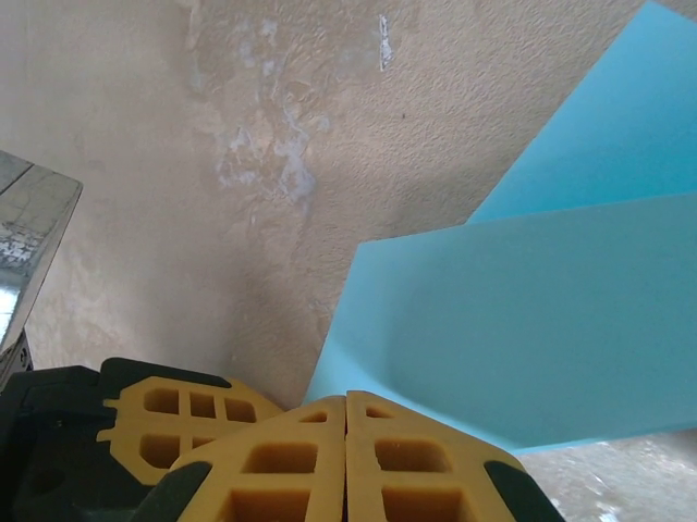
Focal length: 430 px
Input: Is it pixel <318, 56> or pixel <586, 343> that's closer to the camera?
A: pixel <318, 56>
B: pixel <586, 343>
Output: B
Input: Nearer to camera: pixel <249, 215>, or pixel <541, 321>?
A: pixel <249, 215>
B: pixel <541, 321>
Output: B
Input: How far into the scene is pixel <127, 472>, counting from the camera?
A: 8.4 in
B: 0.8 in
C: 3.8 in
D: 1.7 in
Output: C
